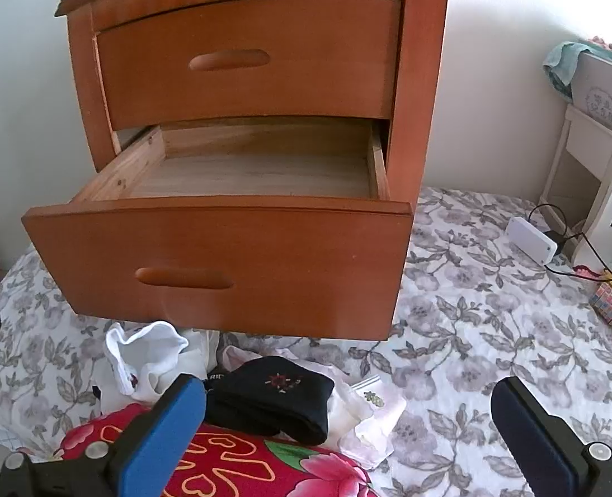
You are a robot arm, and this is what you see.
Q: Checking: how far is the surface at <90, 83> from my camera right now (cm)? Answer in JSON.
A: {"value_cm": 36.7}
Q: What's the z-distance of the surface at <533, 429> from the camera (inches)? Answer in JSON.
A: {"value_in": 2.7}
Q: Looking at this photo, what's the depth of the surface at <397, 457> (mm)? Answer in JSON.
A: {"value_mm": 329}
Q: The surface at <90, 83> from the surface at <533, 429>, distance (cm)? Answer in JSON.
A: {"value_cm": 54.7}
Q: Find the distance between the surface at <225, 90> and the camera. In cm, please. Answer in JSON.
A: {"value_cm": 38.1}
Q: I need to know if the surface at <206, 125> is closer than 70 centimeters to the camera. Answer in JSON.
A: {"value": true}
